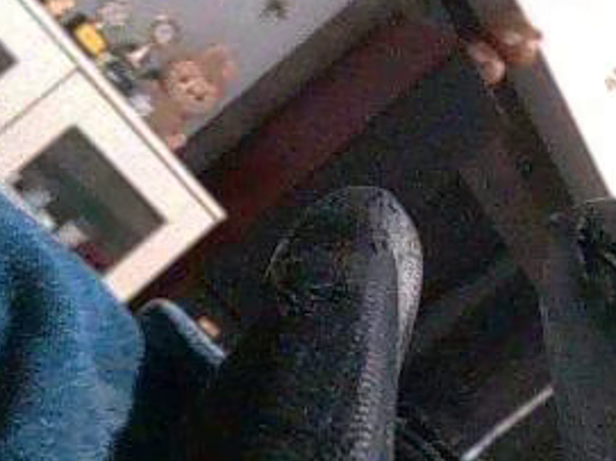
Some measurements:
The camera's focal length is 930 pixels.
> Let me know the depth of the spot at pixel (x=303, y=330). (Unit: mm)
Roughly 76 millimeters.
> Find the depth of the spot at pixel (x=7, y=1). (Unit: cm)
Estimated at 111.2 centimeters.
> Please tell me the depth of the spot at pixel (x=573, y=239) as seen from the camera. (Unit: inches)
It's 3.2 inches away.
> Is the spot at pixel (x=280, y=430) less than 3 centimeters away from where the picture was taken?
No.
